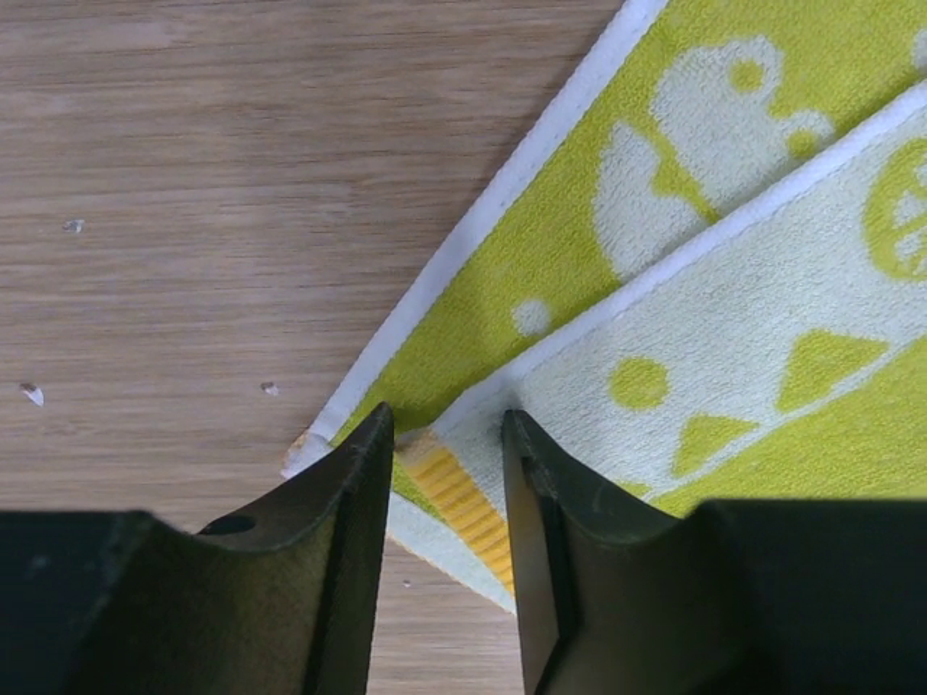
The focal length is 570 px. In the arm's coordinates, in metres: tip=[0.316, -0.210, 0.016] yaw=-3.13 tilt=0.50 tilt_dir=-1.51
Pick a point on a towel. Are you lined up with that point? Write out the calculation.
Towel: at (700, 100)
Spot straight below the gripper: (452, 420)
Offset right in the image ≈ 0.051 m
Offset up in the image ≈ 0.077 m
Image right, in the arm's axes = (cos(yaw), sin(yaw)) = (cos(-3.13), sin(-3.13)) = (-1.000, -0.012)
Image up, in the arm's axes = (-sin(yaw), cos(yaw)) = (0.012, -1.000)
Move = offset right × image right + offset up × image up = 0.051 × (-1.000, -0.012) + 0.077 × (0.012, -1.000) = (-0.050, -0.078) m
Goal = tip + move = (0.316, -0.210) + (-0.050, -0.078) = (0.266, -0.288) m
Distance to move = √((-0.050)² + (-0.078)²) = 0.093 m
Lined up (within 0.02 m)? 0.093 ≥ 0.02, so no
